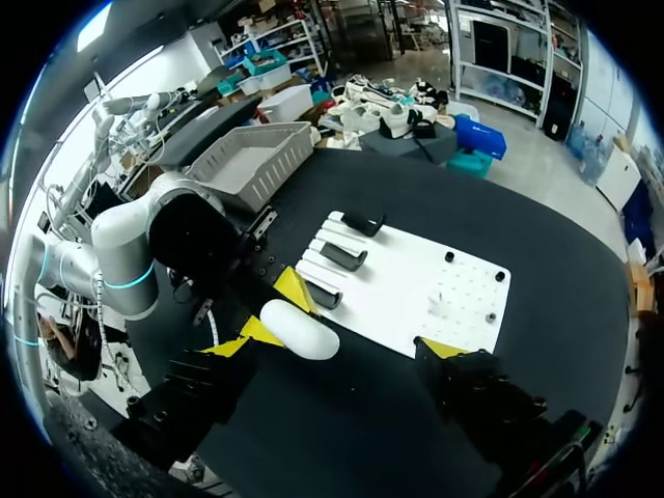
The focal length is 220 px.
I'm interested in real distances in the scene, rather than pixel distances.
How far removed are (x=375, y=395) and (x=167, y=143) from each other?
7.712 ft

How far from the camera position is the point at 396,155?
1.997 ft

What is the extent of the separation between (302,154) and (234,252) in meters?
0.37

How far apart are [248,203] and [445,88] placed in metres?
3.37

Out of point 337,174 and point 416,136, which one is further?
point 416,136

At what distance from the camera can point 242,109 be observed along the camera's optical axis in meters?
1.01

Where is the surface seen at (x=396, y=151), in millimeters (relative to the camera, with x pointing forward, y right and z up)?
(615, 191, 345)

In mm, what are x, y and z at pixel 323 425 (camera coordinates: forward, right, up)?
(217, -17, -207)

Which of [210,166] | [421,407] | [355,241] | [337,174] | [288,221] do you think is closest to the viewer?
[421,407]

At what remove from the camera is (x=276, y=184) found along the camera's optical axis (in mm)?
434

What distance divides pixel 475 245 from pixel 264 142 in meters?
0.60

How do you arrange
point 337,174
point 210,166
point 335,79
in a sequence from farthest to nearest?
point 335,79 > point 210,166 > point 337,174

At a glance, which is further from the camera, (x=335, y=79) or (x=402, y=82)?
(x=335, y=79)

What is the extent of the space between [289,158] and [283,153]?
24 mm

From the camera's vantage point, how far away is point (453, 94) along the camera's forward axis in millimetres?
1971

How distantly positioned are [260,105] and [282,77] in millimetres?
929

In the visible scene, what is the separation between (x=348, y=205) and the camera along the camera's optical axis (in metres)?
0.37

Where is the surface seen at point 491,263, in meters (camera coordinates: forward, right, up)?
(0.258, 0.223, -0.003)

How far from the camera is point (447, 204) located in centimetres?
32.3

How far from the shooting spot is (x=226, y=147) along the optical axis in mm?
572

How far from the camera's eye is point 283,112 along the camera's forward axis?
1328mm

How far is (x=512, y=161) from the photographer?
4.152 ft
